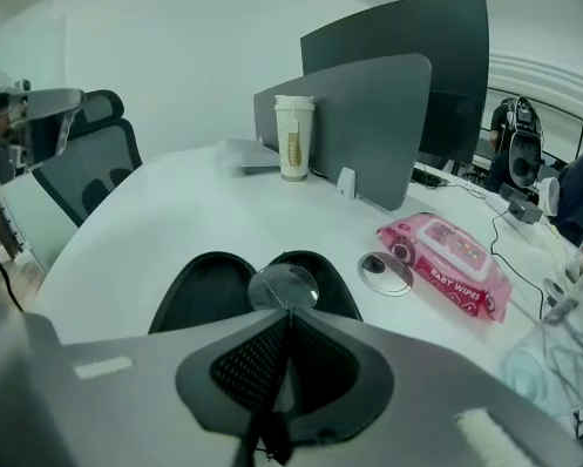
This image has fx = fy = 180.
I need to know: is pixel x=363, y=344 nearer the camera than pixel x=395, y=185 is?
1: Yes 2: No
Answer: 1: Yes
Distance from pixel x=327, y=120 to pixel x=363, y=344?
1: 266 millimeters 2: 398 millimeters
Answer: 2: 398 millimeters
Say which is more distant from the camera: pixel x=395, y=300 or pixel x=190, y=108.
1: pixel x=190, y=108 2: pixel x=395, y=300
Answer: 1: pixel x=190, y=108
Do you think pixel x=417, y=151 or pixel x=180, y=183 is closer to the camera?
1: pixel x=180, y=183 2: pixel x=417, y=151
Answer: 2: pixel x=417, y=151
Depth of pixel x=327, y=120 from the viewer?
1: 216 millimeters 2: 799 millimeters 3: 516 millimeters 4: 334 millimeters
Answer: 4: 334 millimeters
